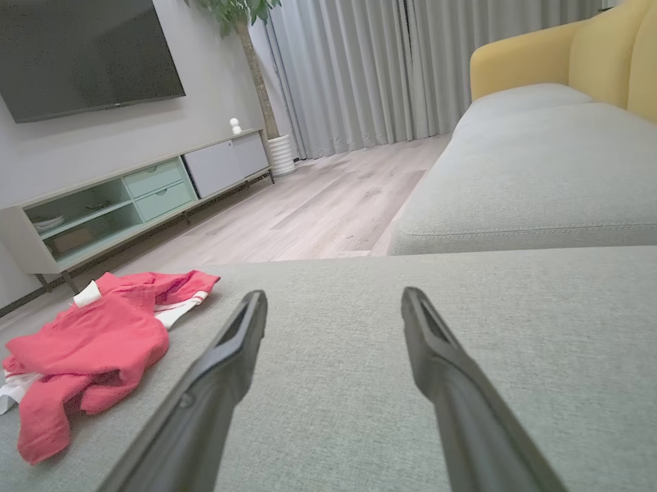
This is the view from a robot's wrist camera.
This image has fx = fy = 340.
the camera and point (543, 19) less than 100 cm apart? No.
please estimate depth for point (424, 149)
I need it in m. Approximately 2.870 m.
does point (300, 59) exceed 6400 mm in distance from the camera No.
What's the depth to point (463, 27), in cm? Approximately 296.6 cm.
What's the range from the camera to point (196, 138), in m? Approximately 2.813 m.
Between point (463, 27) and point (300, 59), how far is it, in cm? Approximately 157.4 cm.
